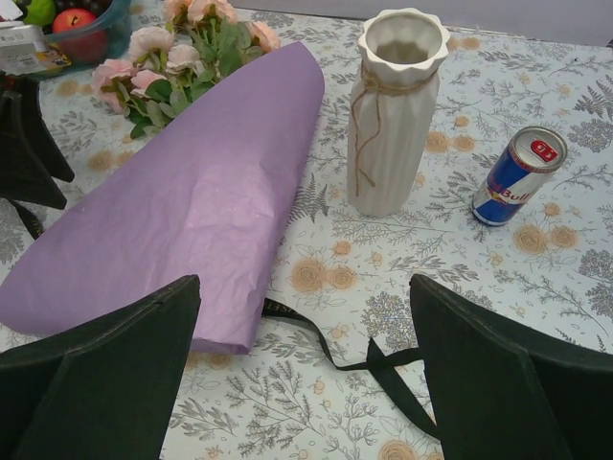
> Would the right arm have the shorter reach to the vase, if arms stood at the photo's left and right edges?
Yes
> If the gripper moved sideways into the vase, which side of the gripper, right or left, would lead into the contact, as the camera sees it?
Right
